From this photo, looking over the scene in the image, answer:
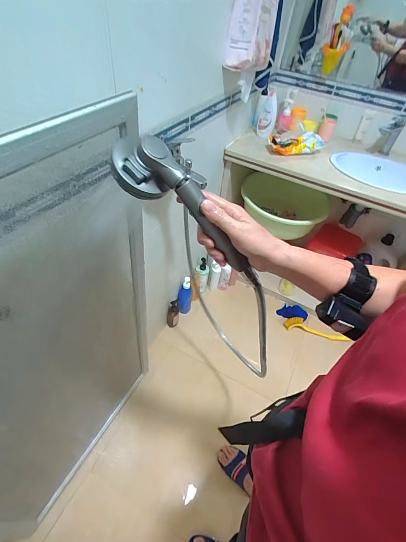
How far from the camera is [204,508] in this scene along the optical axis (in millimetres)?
1000

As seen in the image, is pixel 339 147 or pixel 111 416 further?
pixel 339 147

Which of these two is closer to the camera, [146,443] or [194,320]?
[146,443]

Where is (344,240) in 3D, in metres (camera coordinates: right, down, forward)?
(0.823, -0.176, 1.611)

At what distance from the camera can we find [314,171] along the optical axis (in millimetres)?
1341

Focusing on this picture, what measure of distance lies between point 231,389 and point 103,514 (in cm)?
64.8

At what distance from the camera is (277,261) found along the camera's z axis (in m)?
0.38

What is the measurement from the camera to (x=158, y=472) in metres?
1.06

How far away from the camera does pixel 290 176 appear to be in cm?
134.1

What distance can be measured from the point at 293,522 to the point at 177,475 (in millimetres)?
970

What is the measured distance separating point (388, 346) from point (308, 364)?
157.9cm

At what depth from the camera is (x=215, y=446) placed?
1127mm

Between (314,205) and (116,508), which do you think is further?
(314,205)

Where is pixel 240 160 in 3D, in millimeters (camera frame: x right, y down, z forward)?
(164, -489, 1224)

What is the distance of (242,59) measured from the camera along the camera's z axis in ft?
2.95

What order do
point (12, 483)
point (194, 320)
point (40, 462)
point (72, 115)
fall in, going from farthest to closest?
point (194, 320), point (40, 462), point (12, 483), point (72, 115)

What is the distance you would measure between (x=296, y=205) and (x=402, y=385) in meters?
1.55

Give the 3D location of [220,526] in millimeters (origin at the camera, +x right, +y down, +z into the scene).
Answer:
(62, 888, 963)

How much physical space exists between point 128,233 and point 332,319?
456 millimetres

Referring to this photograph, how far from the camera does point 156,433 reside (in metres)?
1.13

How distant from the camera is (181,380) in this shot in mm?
1264

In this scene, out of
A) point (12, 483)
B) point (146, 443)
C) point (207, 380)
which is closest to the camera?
point (12, 483)

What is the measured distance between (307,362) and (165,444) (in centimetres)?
96.4
